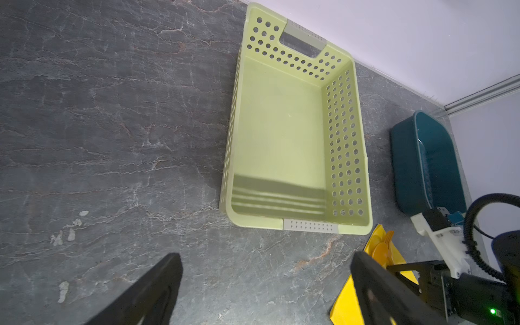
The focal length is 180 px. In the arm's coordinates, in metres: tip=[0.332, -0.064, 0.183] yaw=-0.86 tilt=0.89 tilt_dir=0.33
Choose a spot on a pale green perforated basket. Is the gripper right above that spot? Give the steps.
Pale green perforated basket: pixel (295, 177)
Spot straight below the gripper: (207, 244)
Gap right in the image ≈ 0.139 m
Gap up in the image ≈ 0.095 m
Image right, in the arm's axes = (cos(yaw), sin(yaw)) = (cos(-0.86), sin(-0.86)) = (0.652, -0.758)
Image up, in the arm's axes = (-sin(yaw), cos(yaw)) = (0.758, 0.652)
Move = gap right × image right + gap up × image up = 0.139 × (0.652, -0.758) + 0.095 × (0.758, 0.652) = (0.163, -0.043) m
Goal = tip + move = (0.332, -0.064) + (0.163, -0.043) = (0.495, -0.107) m
Distance to move = √(0.163² + (-0.043)²) = 0.169 m
Lined up (within 0.02 m)? 0.169 ≥ 0.02, so no
